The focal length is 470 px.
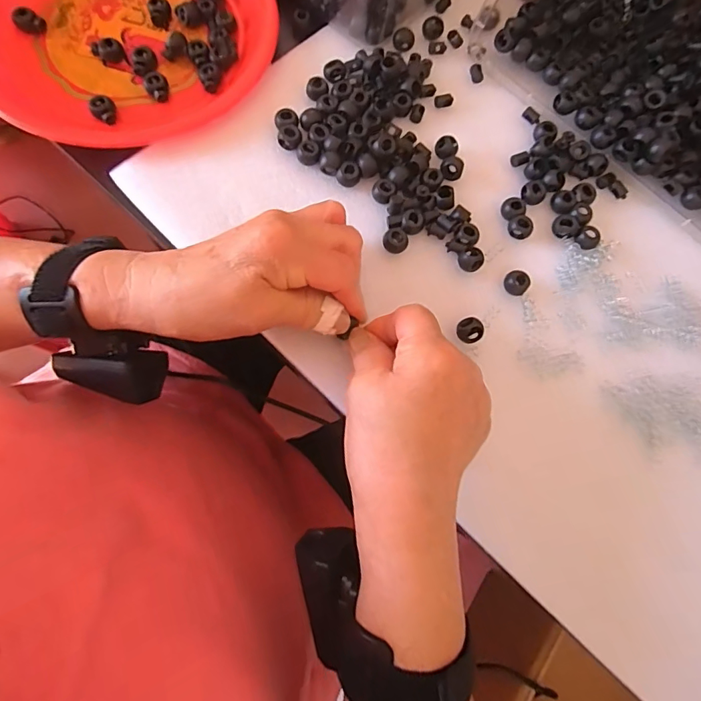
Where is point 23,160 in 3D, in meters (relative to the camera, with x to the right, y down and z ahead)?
(-0.787, -0.461, 1.092)

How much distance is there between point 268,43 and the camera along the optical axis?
0.349 metres

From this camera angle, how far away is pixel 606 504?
29.9 centimetres

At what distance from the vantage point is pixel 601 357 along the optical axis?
32.1cm

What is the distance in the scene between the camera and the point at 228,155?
0.328 m

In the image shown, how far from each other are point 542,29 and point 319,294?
0.290 m

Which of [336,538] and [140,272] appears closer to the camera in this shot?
[140,272]

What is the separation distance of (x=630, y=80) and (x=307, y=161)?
0.888 feet

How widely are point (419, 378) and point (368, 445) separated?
0.131ft

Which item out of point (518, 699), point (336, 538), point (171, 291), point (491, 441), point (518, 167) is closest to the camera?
point (171, 291)

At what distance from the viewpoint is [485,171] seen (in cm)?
35.3

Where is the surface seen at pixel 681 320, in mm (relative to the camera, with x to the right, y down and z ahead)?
(236, -23, 333)

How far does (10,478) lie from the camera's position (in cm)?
21.5

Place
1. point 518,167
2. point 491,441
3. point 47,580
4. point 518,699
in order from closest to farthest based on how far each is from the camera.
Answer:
point 47,580
point 491,441
point 518,167
point 518,699

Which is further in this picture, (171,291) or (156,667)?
(171,291)

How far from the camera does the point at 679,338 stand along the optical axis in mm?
331

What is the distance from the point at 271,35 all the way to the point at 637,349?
0.362 metres

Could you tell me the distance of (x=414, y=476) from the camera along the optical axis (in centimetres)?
21.7

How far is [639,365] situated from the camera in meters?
0.323

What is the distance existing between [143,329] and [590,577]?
0.295m

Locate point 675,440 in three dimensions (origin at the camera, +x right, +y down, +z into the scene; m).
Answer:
(0.212, 0.057, 0.313)

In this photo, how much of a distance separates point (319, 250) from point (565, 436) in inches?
7.84

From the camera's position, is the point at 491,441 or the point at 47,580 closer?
the point at 47,580
